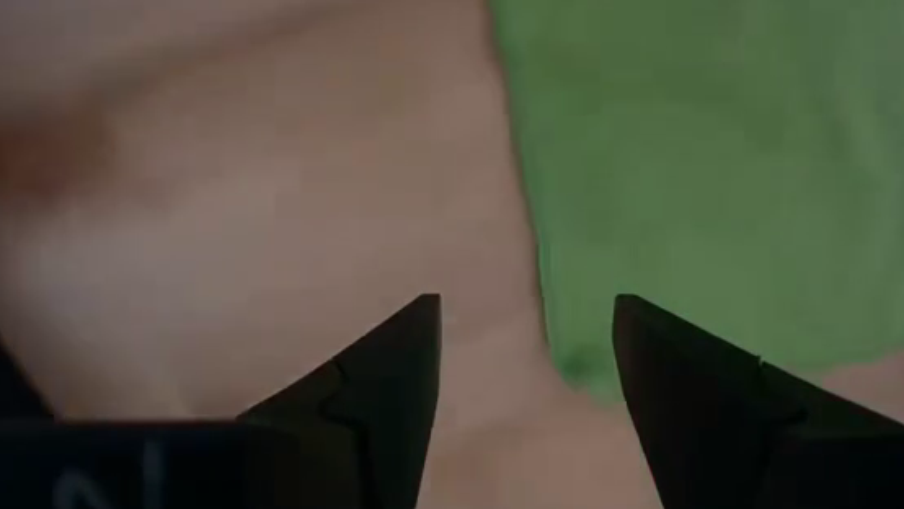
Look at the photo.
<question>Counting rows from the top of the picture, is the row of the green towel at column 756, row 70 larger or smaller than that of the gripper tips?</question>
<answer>Smaller</answer>
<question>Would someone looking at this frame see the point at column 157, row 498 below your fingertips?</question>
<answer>Yes</answer>
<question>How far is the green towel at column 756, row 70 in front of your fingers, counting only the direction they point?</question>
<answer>12.6 cm</answer>
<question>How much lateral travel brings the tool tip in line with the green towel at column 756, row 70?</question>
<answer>Right: 9.8 cm</answer>
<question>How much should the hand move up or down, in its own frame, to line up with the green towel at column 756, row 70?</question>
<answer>Up: 4.3 cm</answer>
